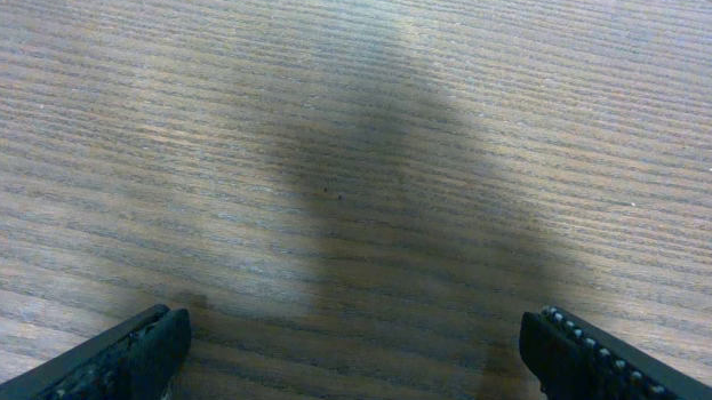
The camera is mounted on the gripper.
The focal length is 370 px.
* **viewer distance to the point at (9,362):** 10 cm
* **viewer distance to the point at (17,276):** 10 cm
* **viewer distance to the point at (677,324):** 11 cm
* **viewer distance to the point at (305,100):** 13 cm
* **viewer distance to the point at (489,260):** 11 cm
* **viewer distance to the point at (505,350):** 11 cm
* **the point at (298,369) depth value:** 10 cm
